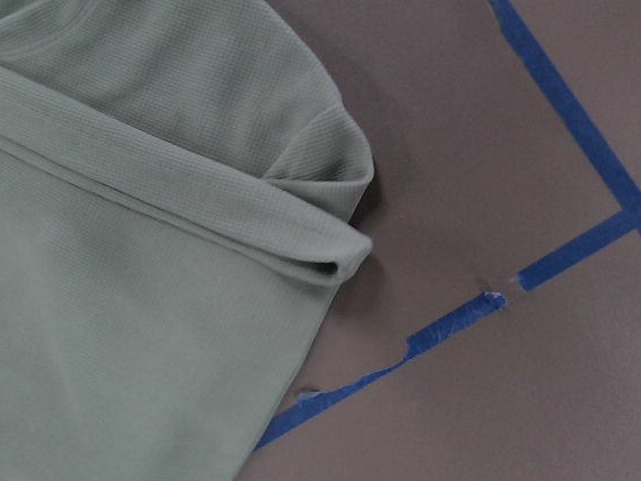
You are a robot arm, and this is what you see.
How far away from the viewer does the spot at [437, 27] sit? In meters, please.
Depth: 0.242 m.
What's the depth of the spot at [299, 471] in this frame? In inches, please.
I'd say 10.7 in.
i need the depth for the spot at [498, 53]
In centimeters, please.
Depth: 23.8 cm.
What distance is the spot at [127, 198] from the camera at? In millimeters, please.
Roughly 268 mm.
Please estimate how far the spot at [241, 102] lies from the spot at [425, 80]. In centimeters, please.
Just about 8.8 cm.
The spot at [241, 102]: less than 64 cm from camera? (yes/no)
yes
